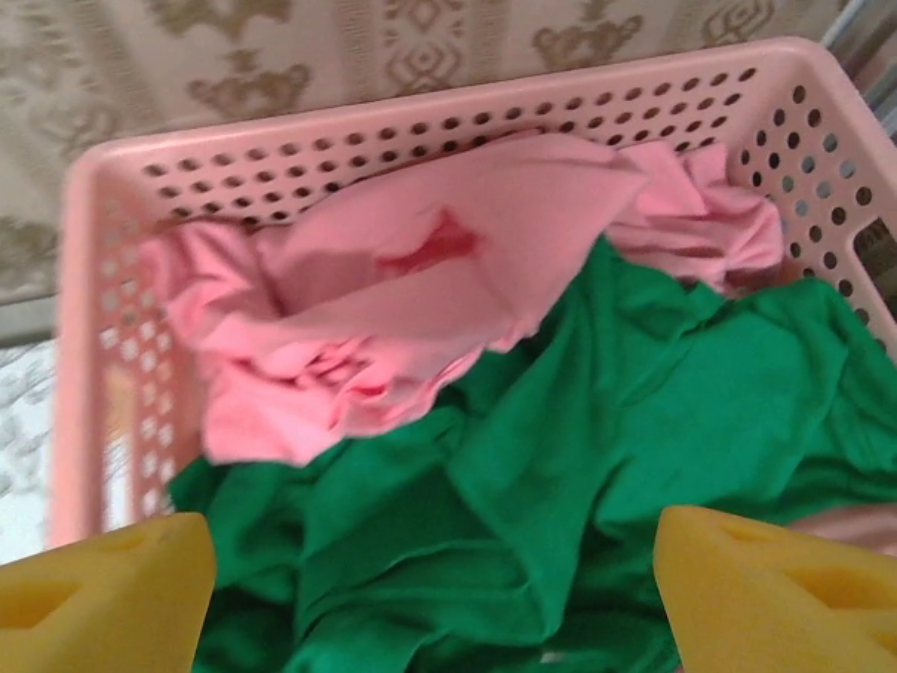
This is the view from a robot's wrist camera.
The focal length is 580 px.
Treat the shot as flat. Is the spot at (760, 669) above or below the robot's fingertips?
Below
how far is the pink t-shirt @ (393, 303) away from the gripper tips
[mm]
Around 129 millimetres
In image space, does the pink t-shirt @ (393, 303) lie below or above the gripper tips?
Above
